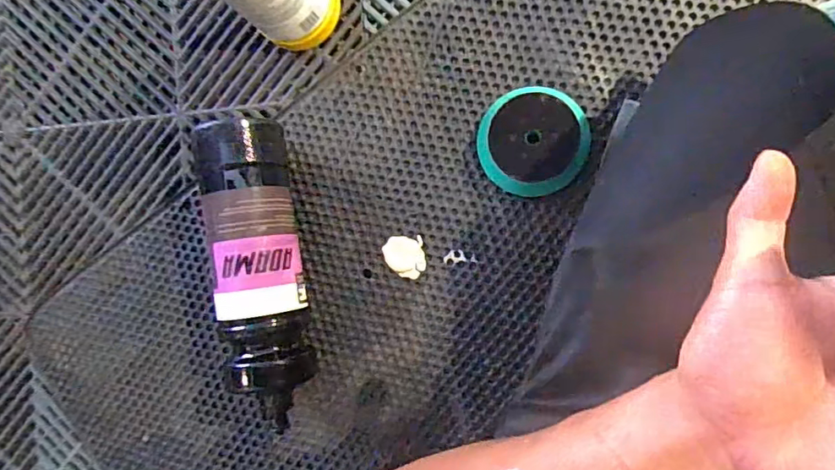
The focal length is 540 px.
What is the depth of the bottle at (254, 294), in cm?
49.5
